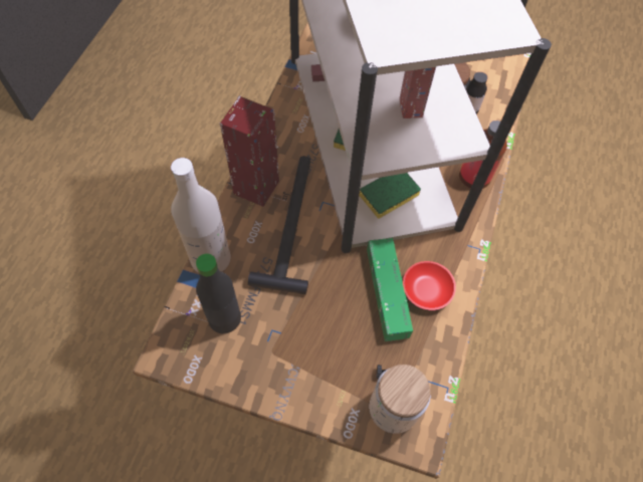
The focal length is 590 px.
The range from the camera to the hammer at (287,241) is 113.1 centimetres.
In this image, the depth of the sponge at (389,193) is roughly 117.2 centimetres.
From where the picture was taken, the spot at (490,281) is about 217.4 centimetres away.
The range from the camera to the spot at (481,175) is 100.5 centimetres.
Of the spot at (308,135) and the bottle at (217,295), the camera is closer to the bottle at (217,295).
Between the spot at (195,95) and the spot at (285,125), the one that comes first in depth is the spot at (285,125).
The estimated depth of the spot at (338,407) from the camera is 100.9 centimetres.
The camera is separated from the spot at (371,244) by 111.5 centimetres.
